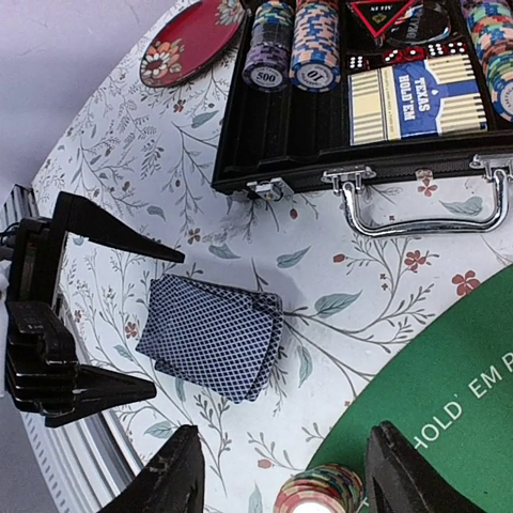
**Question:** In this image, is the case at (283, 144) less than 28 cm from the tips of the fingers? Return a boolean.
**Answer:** True

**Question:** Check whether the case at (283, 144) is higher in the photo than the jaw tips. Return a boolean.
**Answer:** True

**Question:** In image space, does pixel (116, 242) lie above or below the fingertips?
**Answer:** Above

